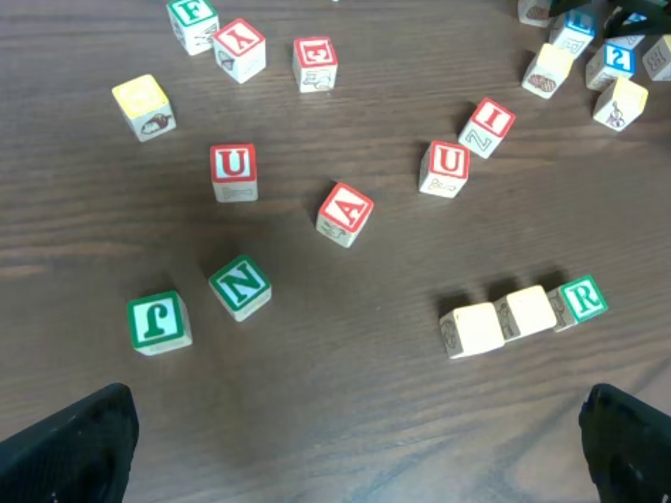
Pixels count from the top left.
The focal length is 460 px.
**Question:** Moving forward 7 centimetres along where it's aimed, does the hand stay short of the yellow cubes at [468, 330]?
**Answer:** yes

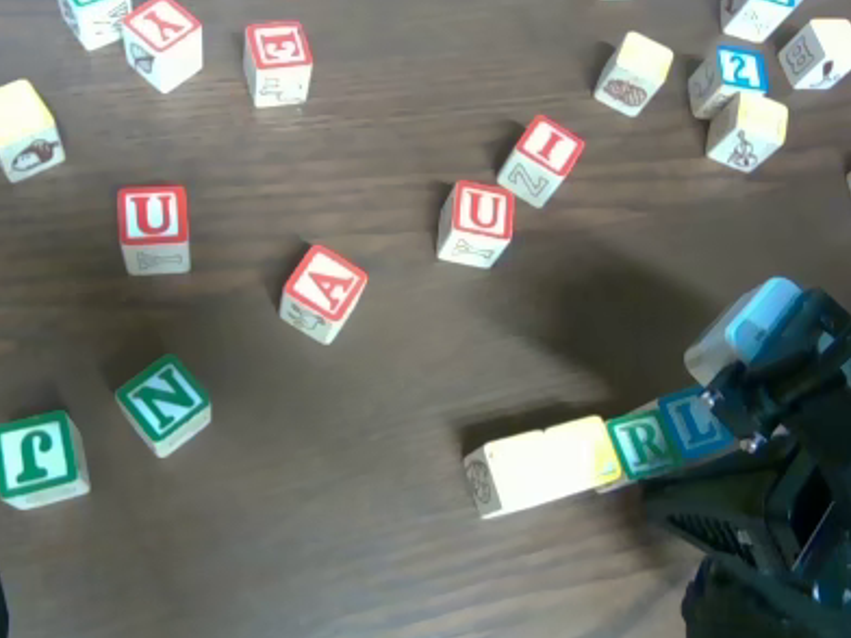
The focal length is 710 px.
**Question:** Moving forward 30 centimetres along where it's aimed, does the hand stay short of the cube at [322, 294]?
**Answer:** no

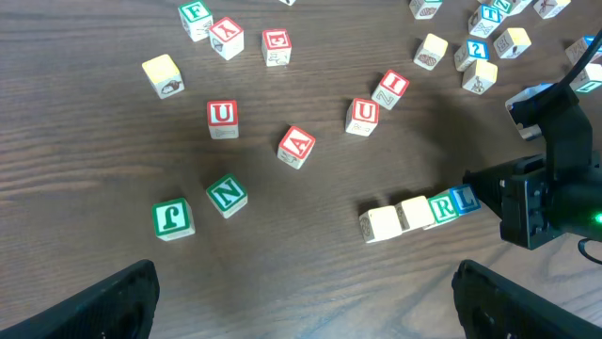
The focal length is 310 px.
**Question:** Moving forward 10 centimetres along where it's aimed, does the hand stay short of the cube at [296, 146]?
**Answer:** yes

